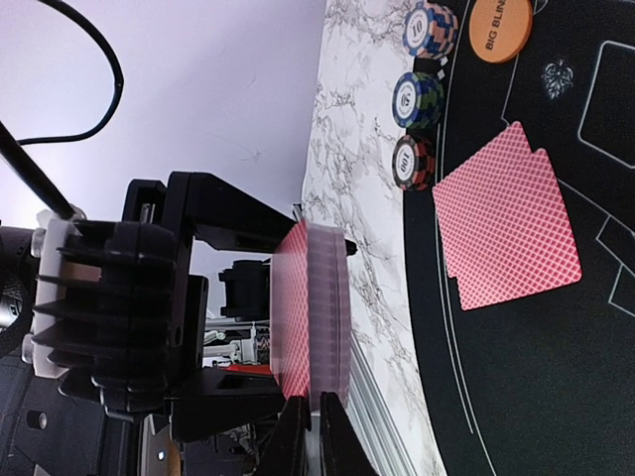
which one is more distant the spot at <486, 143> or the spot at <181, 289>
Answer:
My answer is the spot at <486, 143>.
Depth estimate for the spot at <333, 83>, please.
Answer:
Around 17.0 inches.
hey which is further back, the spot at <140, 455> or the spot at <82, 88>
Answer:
The spot at <140, 455> is more distant.
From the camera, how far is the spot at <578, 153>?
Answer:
The spot at <578, 153> sits about 4.4 inches away.
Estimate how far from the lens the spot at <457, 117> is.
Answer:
The camera is 7.6 inches from the spot at <457, 117>.
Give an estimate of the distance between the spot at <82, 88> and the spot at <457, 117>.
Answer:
About 23.8 inches.
